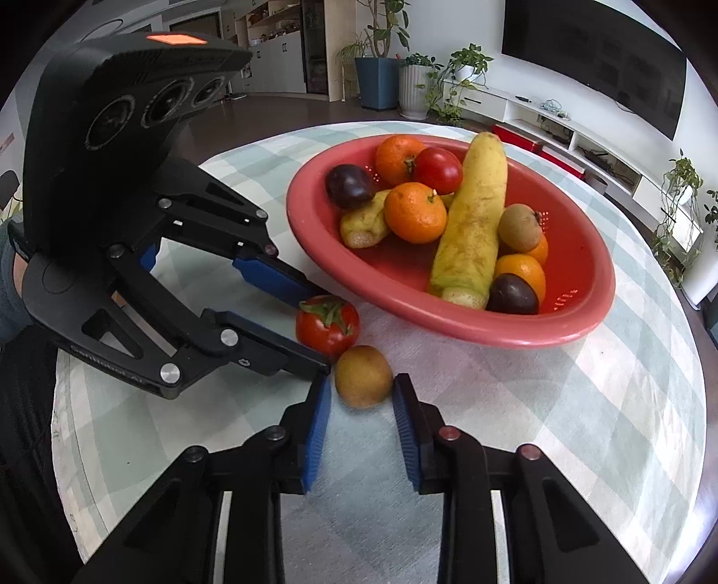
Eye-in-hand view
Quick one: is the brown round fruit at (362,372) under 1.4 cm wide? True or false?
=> False
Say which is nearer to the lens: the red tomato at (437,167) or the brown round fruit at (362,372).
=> The brown round fruit
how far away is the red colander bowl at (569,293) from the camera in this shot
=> Approx. 11.9 cm
